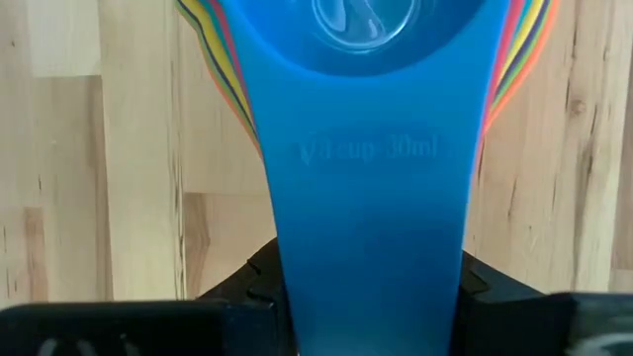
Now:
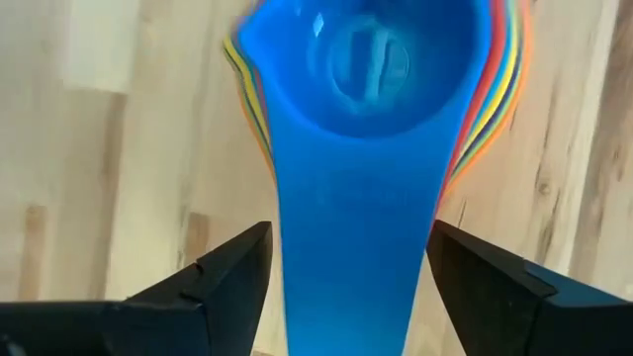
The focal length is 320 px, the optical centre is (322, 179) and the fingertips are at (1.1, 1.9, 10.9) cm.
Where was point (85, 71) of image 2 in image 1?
[54, 60]
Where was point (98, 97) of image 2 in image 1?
[73, 84]
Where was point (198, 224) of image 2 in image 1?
[194, 205]
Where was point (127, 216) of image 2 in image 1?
[120, 206]
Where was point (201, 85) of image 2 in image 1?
[173, 53]
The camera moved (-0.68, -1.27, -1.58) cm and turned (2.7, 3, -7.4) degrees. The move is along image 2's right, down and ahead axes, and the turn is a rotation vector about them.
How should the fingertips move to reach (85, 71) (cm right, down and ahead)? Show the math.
Match in image 1: (54, 60)
Lens distortion: small
With the camera's turn undone = (54, 60) rotated by (-2.7, -3, 7.4) degrees = (47, 37)
Parallax in x = 47 − 85 = -38 px
Pixels from centre = 47 − 322 = -275 px
Depth = (focal length × move right − pixels from centre × move ahead) / parallax = (320 × (-0.68) − (-275) × (-1.58)) / (-38) = (-217.6 − 434.5) / (-38) = -652.1 / (-38) = 17.2 cm
Right of the camera ≈ -12.9 cm
Down from the camera ≈ -5.9 cm
Offset = (right, down, depth) − fingertips = (-12.9, -5.9, 17.2) − (1.1, 1.9, 10.9) = (-14.0, -7.8, 6.3) cm
If I closed now, would that point be between the fingertips? no
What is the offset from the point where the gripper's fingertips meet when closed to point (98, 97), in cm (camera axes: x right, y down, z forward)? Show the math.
Match in image 1: (73, 84)
Lens distortion: small
With the camera's turn undone = (73, 84) rotated by (-2.7, -3, 7.4) degrees = (63, 64)
Parallax in x = 63 − 98 = -35 px
Pixels from centre = 63 − 322 = -259 px
Depth = (focal length × move right − pixels from centre × move ahead) / parallax = (320 × (-0.68) − (-259) × (-1.58)) / (-35) = (-217.6 − 409.22) / (-35) = -626.82 / (-35) = 17.9 cm
Right of the camera ≈ -12.7 cm
Down from the camera ≈ -4.6 cm
Offset = (right, down, depth) − fingertips = (-12.7, -4.6, 17.9) − (1.1, 1.9, 10.9) = (-13.8, -6.5, 7.0) cm
If I closed now, would that point be between the fingertips? no
